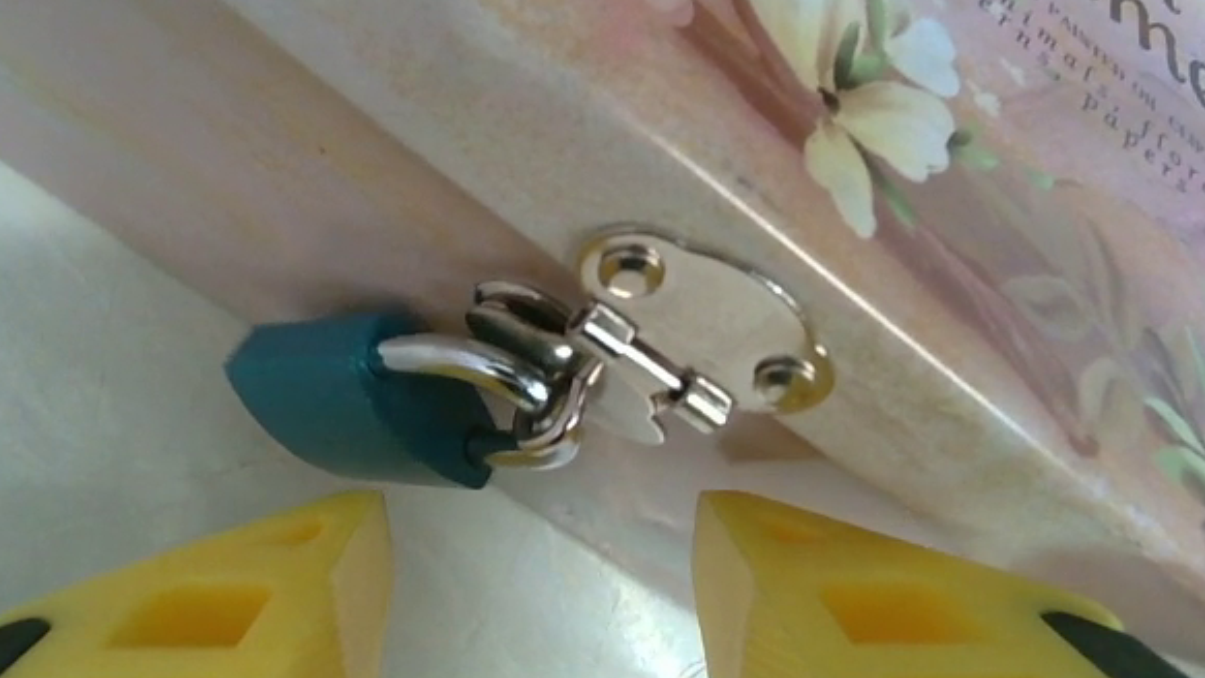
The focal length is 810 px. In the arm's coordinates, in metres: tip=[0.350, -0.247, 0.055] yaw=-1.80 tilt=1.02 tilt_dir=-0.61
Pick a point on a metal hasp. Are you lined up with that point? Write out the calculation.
Metal hasp: pixel (674, 364)
Spot straight below the gripper: (419, 556)
Error right in the picture ≈ -0.008 m (as if seen from straight overhead; perspective puts the point's pixel right of the landing spot)
Error up in the picture ≈ 0.009 m
Picture right, in the arm's axes = (cos(yaw), sin(yaw)) = (cos(-1.80), sin(-1.80)) = (-0.227, -0.974)
Picture up, in the arm's axes = (-sin(yaw), cos(yaw)) = (0.974, -0.227)
Move = error right × picture right + error up × picture up = -0.008 × (-0.227, -0.974) + 0.009 × (0.974, -0.227) = (0.011, 0.006) m
Target = tip + move = (0.350, -0.247) + (0.011, 0.006) = (0.361, -0.241) m
Length of the move = √(0.011² + 0.006²) = 0.013 m
Lined up (within 0.02 m)? 0.013 < 0.02, so yes
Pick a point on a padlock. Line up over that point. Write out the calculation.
Padlock: pixel (366, 420)
Spot straight below the gripper: (419, 556)
Error right in the picture ≈ -0.023 m
Error up in the picture ≈ 0.010 m
Picture right, in the arm's axes = (cos(yaw), sin(yaw)) = (cos(-1.80), sin(-1.80)) = (-0.227, -0.974)
Picture up, in the arm's axes = (-sin(yaw), cos(yaw)) = (0.974, -0.227)
Move = error right × picture right + error up × picture up = -0.023 × (-0.227, -0.974) + 0.010 × (0.974, -0.227) = (0.015, 0.020) m
Target = tip + move = (0.350, -0.247) + (0.015, 0.020) = (0.365, -0.227) m
Length of the move = √(0.015² + 0.020²) = 0.025 m
Lined up already (within 0.02 m)? 0.025 ≥ 0.02, so no
